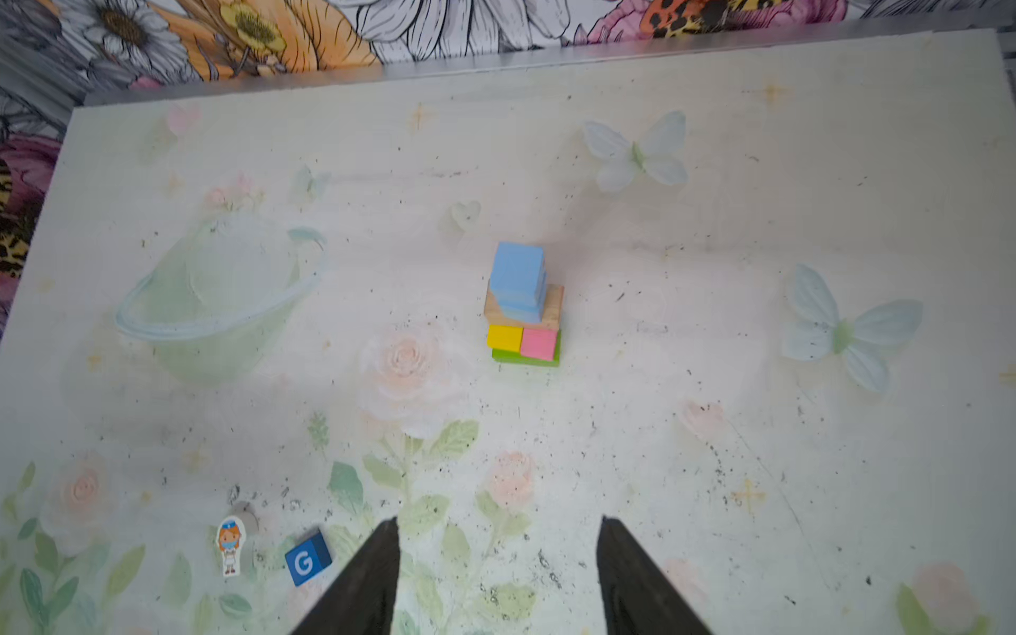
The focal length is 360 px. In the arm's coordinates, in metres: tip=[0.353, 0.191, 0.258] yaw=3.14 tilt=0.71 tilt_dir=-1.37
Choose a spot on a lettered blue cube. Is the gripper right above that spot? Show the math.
Lettered blue cube: pixel (308, 559)
Spot straight below the gripper: (539, 456)
Offset right in the picture ≈ -0.211 m
Offset up in the picture ≈ -0.082 m
Picture right, in the arm's axes = (cos(yaw), sin(yaw)) = (cos(3.14), sin(3.14)) = (-1.000, 0.002)
Picture up, in the arm's axes = (-sin(yaw), cos(yaw)) = (-0.002, -1.000)
Move = offset right · picture right + offset up · picture up = -0.211 · (-1.000, 0.002) + (-0.082) · (-0.002, -1.000) = (0.211, 0.082) m
Goal = tip + move = (0.353, 0.191) + (0.211, 0.082) = (0.564, 0.273) m
Length of the move = √(0.211² + 0.082²) = 0.226 m
Lined up (within 0.02 m)? 0.226 ≥ 0.02, so no
